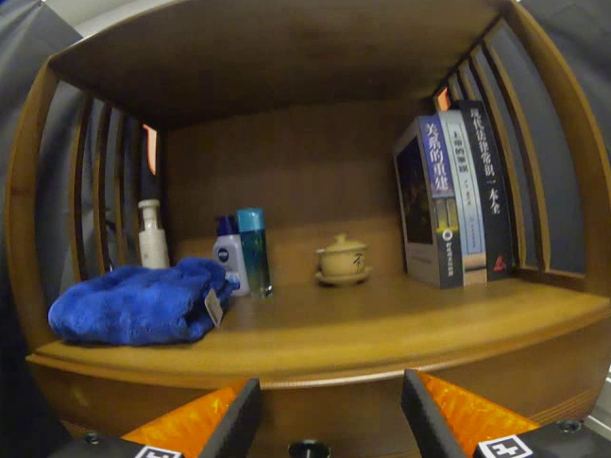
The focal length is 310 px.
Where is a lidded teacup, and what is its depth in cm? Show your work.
Location: (343, 260)
Endpoints: (316, 260), (364, 260)
Size in the image = 364 - 316 = 48 px
Physical size ~ 7.4 cm
Depth = focal length * physical size / size in the image = 310 * 7.4 / 48 = 47.8 cm
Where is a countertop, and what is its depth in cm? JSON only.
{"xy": [366, 320], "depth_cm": 27.8}
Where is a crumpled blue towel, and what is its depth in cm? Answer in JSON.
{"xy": [135, 305], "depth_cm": 22.9}
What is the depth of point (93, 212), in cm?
33.6
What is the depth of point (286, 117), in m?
0.54
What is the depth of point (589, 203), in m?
0.20
